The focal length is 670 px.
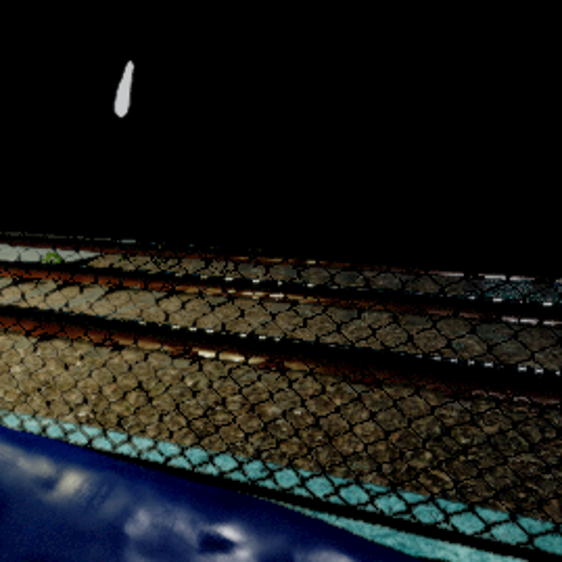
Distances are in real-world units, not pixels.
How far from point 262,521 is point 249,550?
0.40 ft

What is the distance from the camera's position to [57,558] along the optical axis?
2.59 meters

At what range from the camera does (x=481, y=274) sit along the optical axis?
8.55 m

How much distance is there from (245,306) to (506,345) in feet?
8.26

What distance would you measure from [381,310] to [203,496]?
14.0ft

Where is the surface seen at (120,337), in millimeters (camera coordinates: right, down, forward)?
(-1320, 420, 5436)

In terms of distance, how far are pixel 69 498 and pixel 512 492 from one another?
2088 mm

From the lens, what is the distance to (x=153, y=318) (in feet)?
21.4

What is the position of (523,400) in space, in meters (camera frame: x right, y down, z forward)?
(1.41, 0.65, 4.38)

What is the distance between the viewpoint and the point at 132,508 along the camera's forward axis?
2.73m

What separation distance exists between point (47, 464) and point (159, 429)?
134cm

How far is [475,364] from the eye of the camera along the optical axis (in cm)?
448

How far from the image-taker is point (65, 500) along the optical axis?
8.99ft

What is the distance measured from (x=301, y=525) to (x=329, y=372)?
2110mm

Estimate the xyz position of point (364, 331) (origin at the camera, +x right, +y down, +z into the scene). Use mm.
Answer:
(683, 379, 6104)

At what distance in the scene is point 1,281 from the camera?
8.17 m

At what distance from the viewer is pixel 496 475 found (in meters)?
3.69

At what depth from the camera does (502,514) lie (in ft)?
11.5
